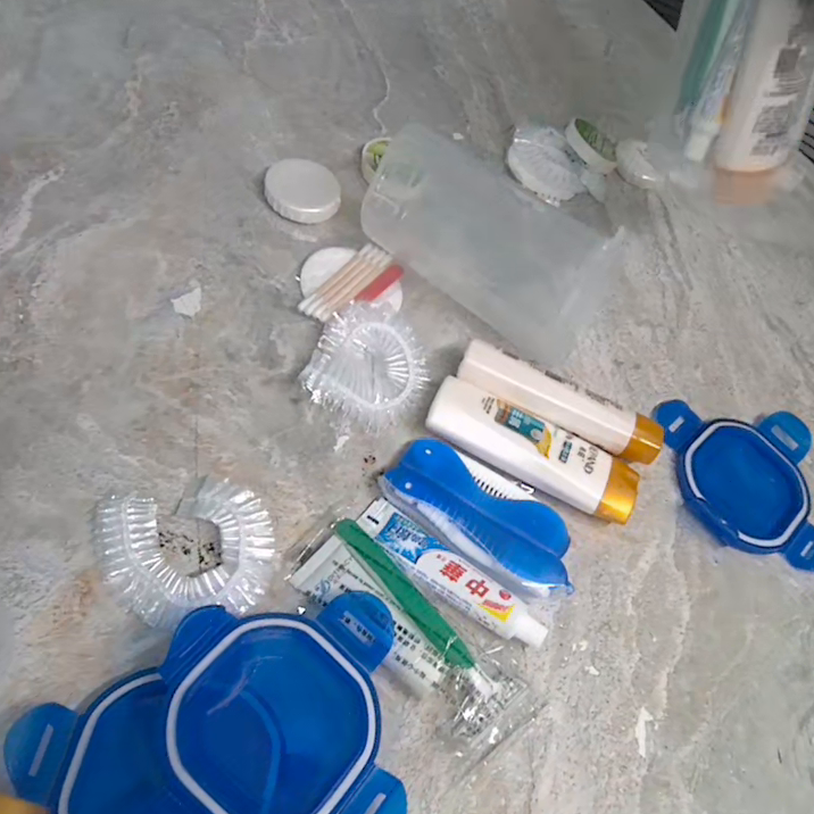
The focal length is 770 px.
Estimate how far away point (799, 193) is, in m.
0.644
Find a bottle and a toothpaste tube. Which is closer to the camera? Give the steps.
Bottle: pixel (531, 447), depth ≈ 40.4 cm
Toothpaste tube: pixel (455, 580), depth ≈ 36.5 cm
Compare the depths: 36.5 < 40.4
Closer: toothpaste tube
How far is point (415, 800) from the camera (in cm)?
32.6
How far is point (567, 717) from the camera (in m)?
0.362
